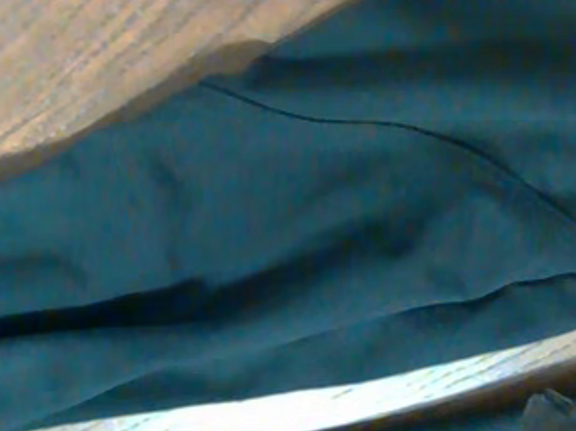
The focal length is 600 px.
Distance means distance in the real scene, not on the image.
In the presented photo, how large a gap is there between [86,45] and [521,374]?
190 millimetres

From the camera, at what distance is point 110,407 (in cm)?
23.1

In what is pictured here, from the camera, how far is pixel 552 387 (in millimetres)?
207

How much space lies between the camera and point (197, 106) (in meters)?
0.212

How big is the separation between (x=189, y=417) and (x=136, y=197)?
0.086 metres

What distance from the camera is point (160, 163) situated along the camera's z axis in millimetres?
216

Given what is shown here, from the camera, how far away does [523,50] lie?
7.67 inches

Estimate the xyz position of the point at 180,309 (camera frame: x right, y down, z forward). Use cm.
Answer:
(-4.0, 3.5, 22.2)

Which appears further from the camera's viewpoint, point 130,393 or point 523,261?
point 130,393

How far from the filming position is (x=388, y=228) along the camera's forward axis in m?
0.208

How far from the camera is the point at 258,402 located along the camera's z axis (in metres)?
0.222

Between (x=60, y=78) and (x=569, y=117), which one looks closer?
(x=569, y=117)

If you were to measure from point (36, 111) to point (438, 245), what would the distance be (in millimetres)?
154

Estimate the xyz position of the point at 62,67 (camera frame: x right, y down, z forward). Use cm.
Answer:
(-8.5, -5.5, 21.7)

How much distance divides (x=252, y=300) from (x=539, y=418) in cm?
13.2

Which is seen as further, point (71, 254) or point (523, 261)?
point (71, 254)

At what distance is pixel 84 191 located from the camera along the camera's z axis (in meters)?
0.222

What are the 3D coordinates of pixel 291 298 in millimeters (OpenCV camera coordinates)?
(1, 30, 215)

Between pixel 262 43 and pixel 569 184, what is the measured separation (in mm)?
109

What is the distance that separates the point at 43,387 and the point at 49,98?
0.378 feet

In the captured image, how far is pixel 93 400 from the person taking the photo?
0.232 meters
